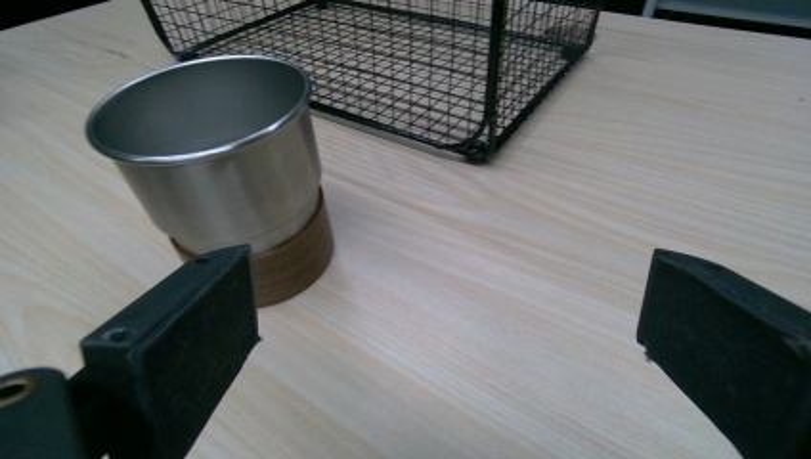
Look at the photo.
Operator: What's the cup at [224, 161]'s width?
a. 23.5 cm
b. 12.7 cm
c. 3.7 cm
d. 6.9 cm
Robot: d
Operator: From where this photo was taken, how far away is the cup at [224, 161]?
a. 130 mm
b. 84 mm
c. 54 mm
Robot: a
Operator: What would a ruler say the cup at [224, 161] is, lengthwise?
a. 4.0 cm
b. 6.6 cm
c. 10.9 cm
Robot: c
